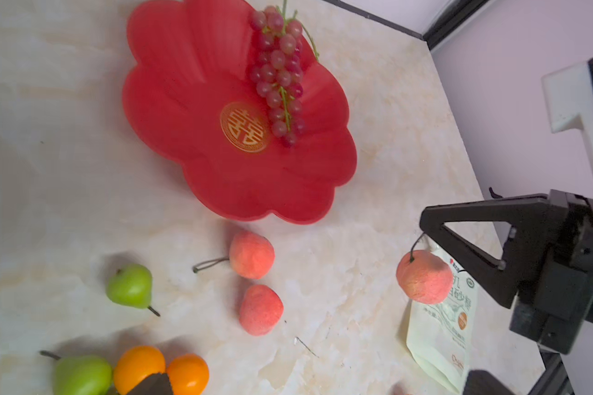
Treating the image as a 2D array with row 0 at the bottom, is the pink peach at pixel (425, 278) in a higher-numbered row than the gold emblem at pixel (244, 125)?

No

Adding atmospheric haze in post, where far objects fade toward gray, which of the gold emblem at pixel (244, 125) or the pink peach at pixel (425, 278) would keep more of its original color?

The pink peach

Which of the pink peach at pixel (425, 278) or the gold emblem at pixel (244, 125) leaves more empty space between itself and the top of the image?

The pink peach

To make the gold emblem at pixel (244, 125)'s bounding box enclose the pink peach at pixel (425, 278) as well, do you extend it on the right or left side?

Right

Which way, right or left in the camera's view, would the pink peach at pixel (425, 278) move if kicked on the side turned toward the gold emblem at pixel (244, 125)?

Right

